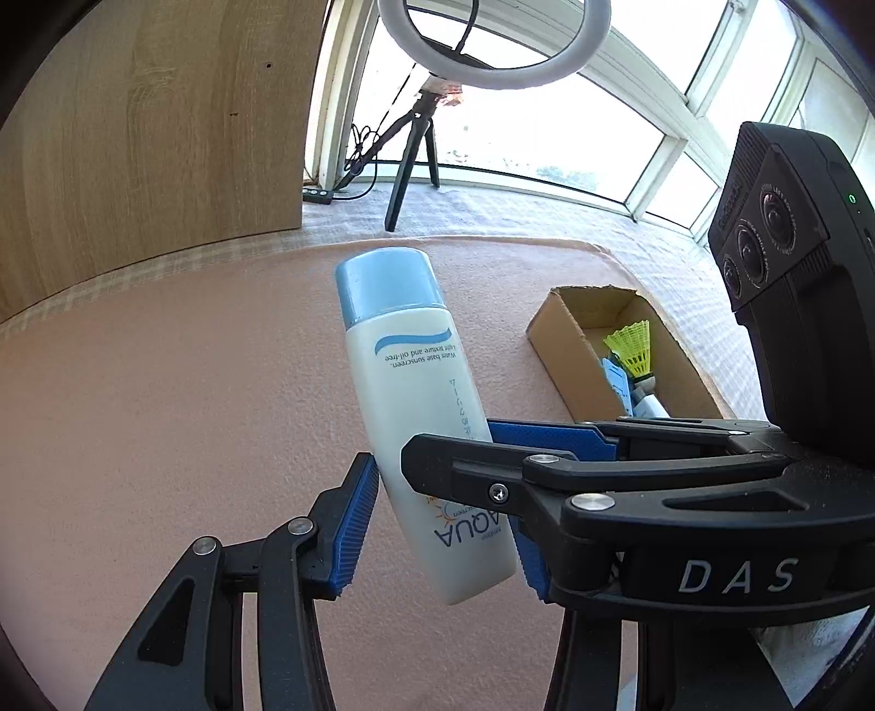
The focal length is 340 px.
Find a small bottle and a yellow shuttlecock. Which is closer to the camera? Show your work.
Small bottle: pixel (411, 376), depth: about 11.9 cm
Yellow shuttlecock: pixel (630, 342), depth: about 34.2 cm
Comparison: 11.9 < 34.2
Answer: small bottle
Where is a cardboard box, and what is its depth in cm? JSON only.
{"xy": [566, 332], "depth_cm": 29.6}
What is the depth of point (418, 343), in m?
0.123
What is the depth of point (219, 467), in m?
0.191
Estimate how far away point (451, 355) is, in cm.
12.8
